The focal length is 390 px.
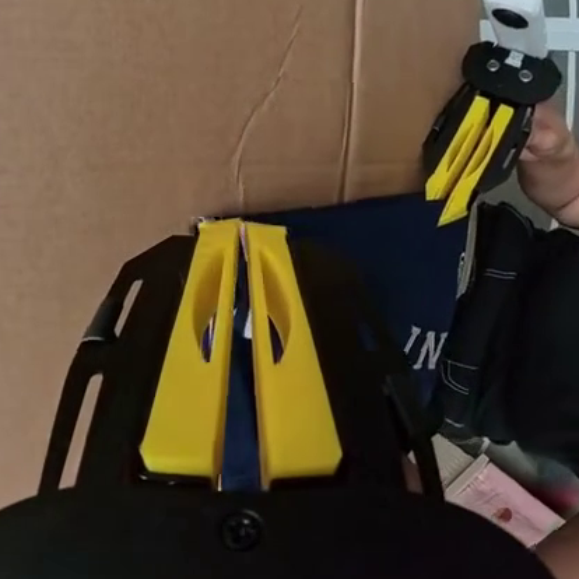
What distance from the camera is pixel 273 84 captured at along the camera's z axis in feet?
0.725

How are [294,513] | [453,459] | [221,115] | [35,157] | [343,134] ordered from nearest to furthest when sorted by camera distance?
[294,513]
[35,157]
[221,115]
[343,134]
[453,459]

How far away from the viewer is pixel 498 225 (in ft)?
1.937

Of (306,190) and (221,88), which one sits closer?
(221,88)

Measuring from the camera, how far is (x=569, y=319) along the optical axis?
46.8 centimetres

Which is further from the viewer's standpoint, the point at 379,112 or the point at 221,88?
the point at 379,112

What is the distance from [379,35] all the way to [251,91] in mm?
132

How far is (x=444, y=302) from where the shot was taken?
1.146 ft

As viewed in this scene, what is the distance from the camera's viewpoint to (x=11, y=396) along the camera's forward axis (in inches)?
7.57

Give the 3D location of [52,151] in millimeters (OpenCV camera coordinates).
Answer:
(-115, -65, 161)

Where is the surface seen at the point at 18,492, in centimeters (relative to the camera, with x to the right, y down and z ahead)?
(-18.0, 15.1, 21.6)

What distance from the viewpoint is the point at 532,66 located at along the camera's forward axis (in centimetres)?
27.6

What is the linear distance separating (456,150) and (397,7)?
0.417 ft

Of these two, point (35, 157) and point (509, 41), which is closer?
point (35, 157)

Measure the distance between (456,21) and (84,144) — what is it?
0.373 metres

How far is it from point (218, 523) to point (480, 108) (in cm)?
34.5

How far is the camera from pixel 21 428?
7.97 inches

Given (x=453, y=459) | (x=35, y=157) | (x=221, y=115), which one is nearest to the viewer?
(x=35, y=157)

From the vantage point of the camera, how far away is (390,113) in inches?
11.77

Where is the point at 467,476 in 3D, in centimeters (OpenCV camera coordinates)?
(67.4, 70.4, 133.7)

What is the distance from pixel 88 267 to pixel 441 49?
357 mm

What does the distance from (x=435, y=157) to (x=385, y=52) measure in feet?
0.310

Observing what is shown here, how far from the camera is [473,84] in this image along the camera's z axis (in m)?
0.296
